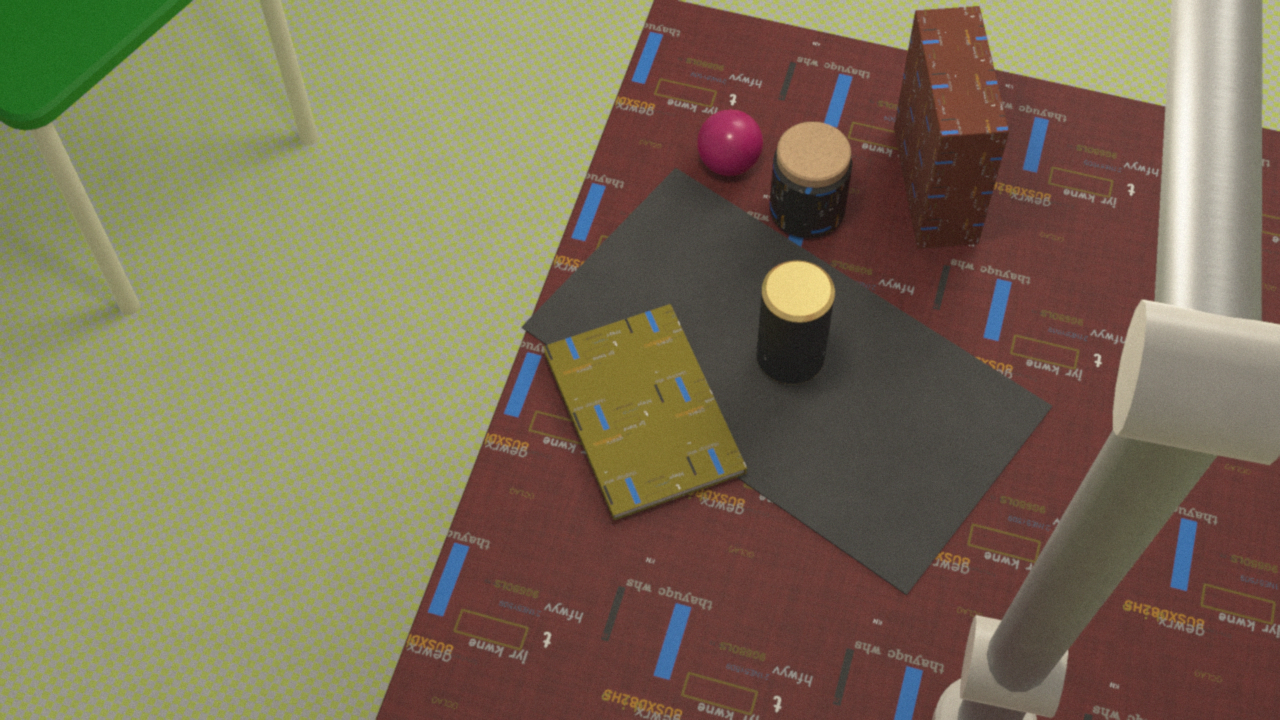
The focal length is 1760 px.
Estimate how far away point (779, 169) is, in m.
1.706
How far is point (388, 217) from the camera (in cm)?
261.1
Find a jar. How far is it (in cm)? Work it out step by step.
Pixel: (810, 180)
Edges: (805, 237), (816, 122)
Size in pixels = sqrt((816 - 805)**2 + (237 - 122)**2) = 116 px
True size ~ 11.5 cm
Distance = focal length * true size / size in pixels = 1760 * 11.5 / 116 = 174.5 cm
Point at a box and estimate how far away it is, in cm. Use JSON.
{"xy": [949, 126], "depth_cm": 160.6}
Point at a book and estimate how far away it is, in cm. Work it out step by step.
Pixel: (644, 411)
Edges: (579, 437), (707, 383)
Size in pixels = sqrt((707 - 579)**2 + (437 - 383)**2) = 139 px
True size ~ 13.3 cm
Distance = focal length * true size / size in pixels = 1760 * 13.3 / 139 = 168.4 cm
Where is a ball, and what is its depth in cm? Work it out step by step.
Pixel: (730, 142)
Edges: (697, 143), (762, 143)
Size in pixels = 762 - 697 = 65 px
True size ~ 6.5 cm
Distance = focal length * true size / size in pixels = 1760 * 6.5 / 65 = 176.0 cm
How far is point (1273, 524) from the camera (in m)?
1.602
